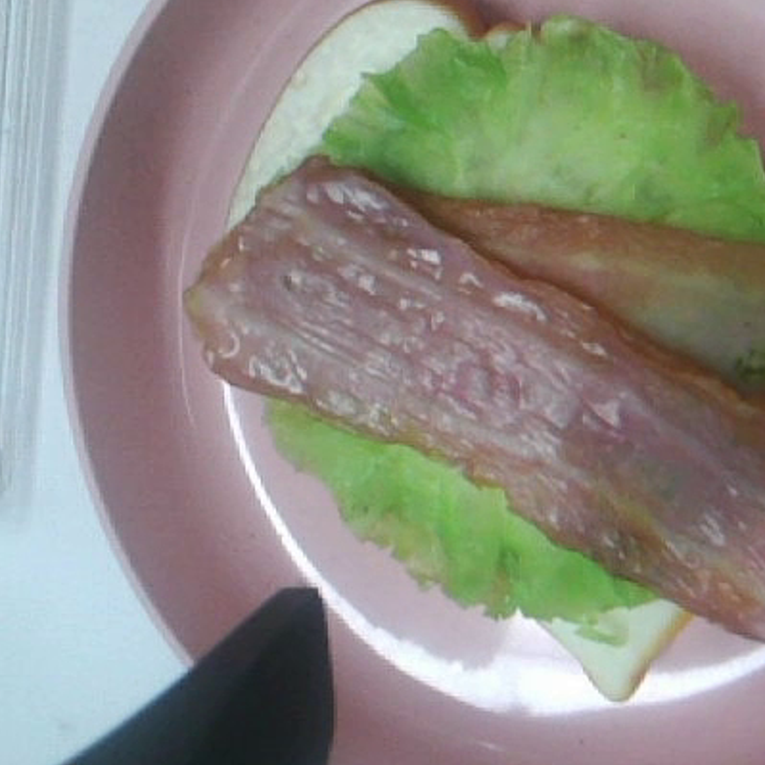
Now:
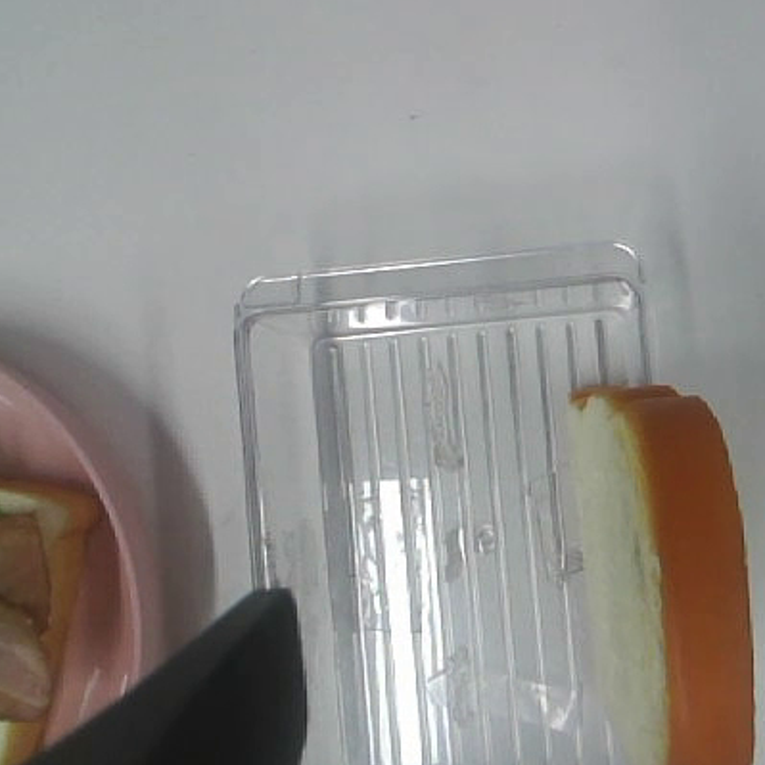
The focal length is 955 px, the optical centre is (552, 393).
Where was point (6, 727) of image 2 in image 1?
[676, 616]
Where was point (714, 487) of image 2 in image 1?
out of view
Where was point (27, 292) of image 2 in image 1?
out of view
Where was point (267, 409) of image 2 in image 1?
out of view
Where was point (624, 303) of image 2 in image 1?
out of view
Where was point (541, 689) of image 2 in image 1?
out of view
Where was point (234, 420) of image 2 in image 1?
out of view
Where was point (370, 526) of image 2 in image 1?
out of view
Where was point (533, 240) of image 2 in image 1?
out of view
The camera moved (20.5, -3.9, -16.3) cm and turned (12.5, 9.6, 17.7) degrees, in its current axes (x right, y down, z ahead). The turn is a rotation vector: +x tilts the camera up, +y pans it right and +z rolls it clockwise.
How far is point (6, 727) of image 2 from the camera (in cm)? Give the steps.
Same point in image 1: (676, 616)
Lens distortion: small
With the camera's turn undone = (676, 616) rotated by (-12.5, -9.6, -17.7) degrees = (619, 816)
Parallax in x = 619 - 6 = 613 px
Pixels from centre = 619 - 552 = 67 px
Depth = (focal length × move right - pixels from centre × move ahead) / parallax = (955 × 20.5 - 67 × (-16.3)) / 613 = (19577.5 - (-1092.1)) / 613 = 20669.6 / 613 = 33.7 cm
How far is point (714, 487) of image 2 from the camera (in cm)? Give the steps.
Same point in image 1: out of view, so can't triangulate
Depth ≈ 20.6 cm
